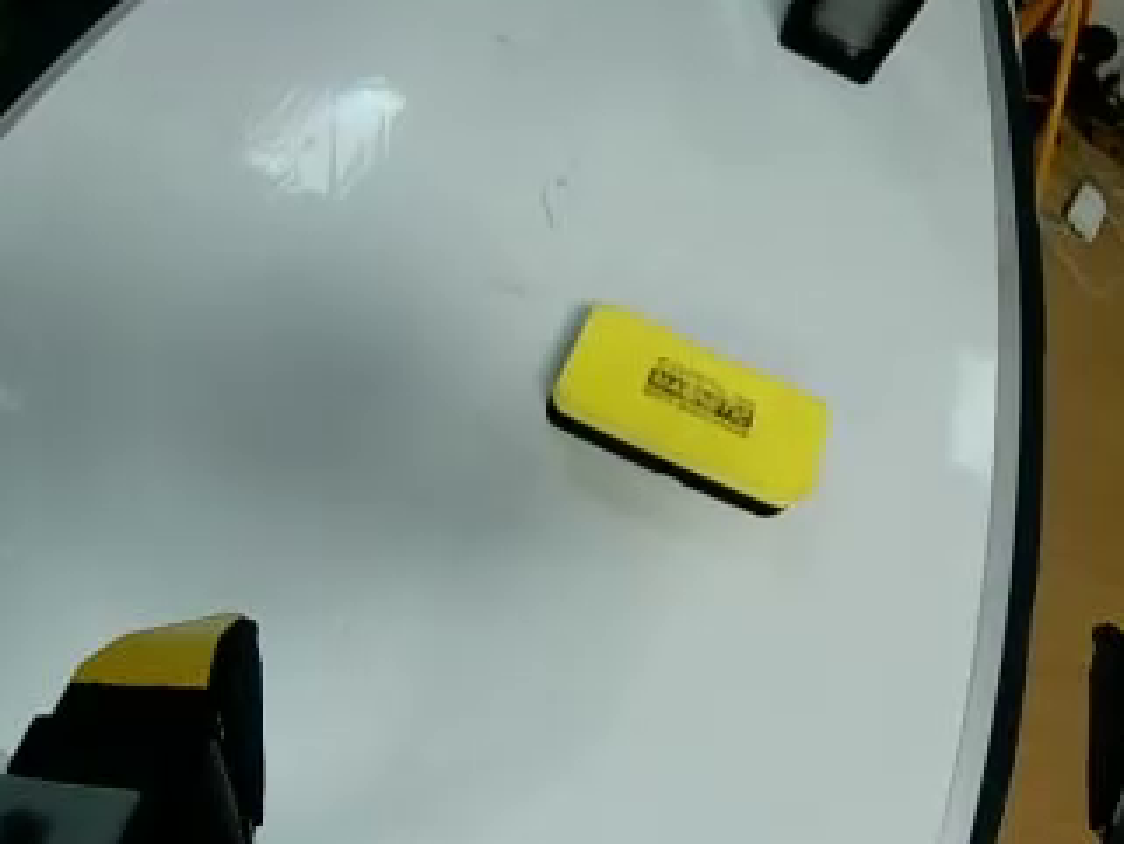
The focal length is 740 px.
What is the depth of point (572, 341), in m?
0.317
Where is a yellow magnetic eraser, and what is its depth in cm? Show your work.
Pixel: (646, 393)
Edge pixels: (567, 356), (818, 472)
Size in pixels = sqrt((818 - 567)**2 + (472 - 356)**2) = 277 px
Physical size ~ 11.1 cm
Distance = focal length * physical size / size in pixels = 740 * 11.1 / 277 = 29.7 cm
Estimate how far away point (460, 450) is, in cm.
27.7
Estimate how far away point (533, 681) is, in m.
0.241
